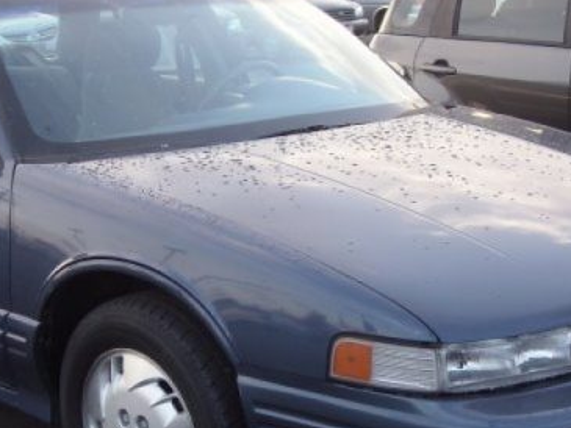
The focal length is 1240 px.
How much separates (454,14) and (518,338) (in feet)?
13.3

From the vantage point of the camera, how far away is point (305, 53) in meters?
4.25

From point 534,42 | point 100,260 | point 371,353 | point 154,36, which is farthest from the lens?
point 534,42

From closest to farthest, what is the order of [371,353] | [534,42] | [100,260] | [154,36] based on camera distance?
[371,353] < [100,260] < [154,36] < [534,42]

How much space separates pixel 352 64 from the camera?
4.36 m

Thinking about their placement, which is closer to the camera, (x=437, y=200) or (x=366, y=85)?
(x=437, y=200)

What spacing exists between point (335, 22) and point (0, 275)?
1.85 meters

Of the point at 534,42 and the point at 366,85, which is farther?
the point at 534,42

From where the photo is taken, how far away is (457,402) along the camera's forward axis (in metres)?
2.63

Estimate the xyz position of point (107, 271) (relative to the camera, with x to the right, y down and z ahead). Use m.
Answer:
(-0.46, 0.15, 3.17)

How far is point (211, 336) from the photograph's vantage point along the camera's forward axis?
117 inches

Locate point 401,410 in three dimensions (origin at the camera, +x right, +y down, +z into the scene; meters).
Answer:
(0.25, 0.42, 2.64)

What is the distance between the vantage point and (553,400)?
8.74ft

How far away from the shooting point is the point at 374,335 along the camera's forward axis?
8.77 feet

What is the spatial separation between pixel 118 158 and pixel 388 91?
1.18 meters

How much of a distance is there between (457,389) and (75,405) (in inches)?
46.2

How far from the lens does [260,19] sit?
431 cm

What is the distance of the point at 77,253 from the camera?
10.6ft

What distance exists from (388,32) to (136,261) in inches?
161

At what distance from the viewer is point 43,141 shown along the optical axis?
11.6ft

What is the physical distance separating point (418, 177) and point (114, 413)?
1.03 m

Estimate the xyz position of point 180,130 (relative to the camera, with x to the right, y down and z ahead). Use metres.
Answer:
(-0.31, -0.25, 3.69)
